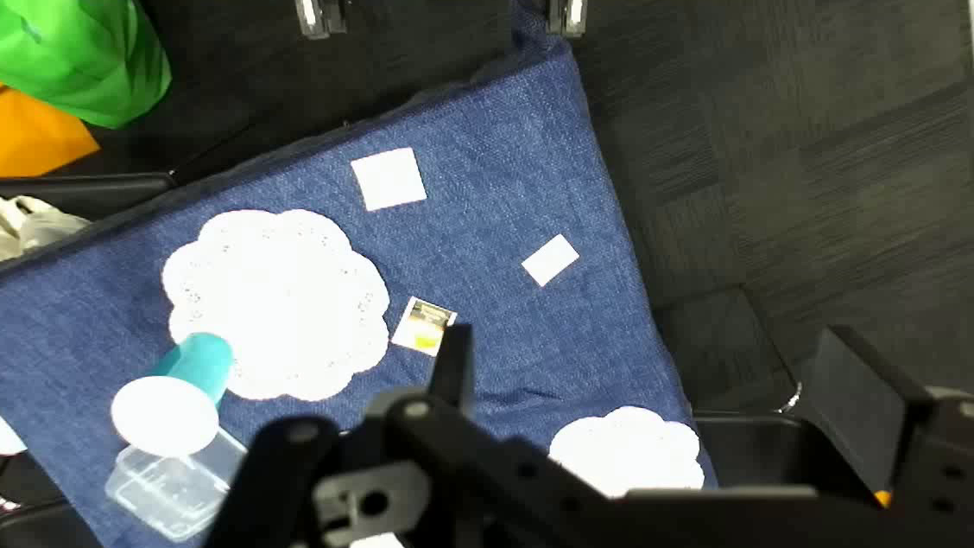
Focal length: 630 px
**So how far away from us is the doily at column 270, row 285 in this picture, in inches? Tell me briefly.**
The camera is separated from the doily at column 270, row 285 by 28.0 in.

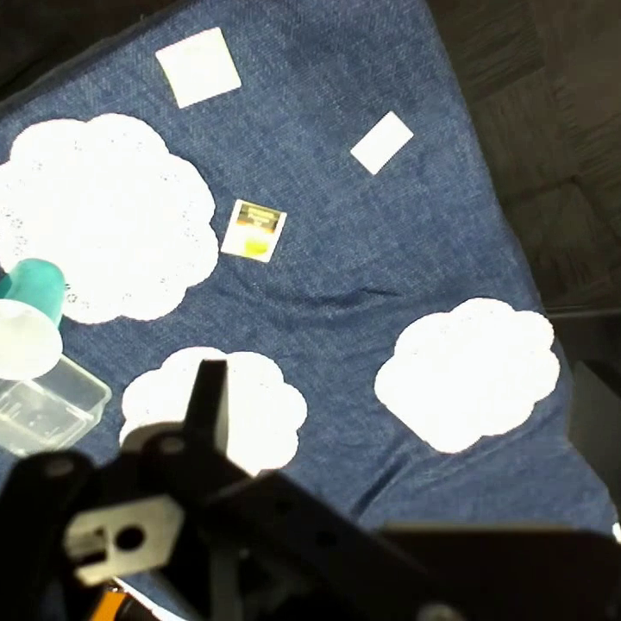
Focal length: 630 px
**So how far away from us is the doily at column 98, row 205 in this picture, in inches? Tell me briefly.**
The camera is separated from the doily at column 98, row 205 by 26.9 in.

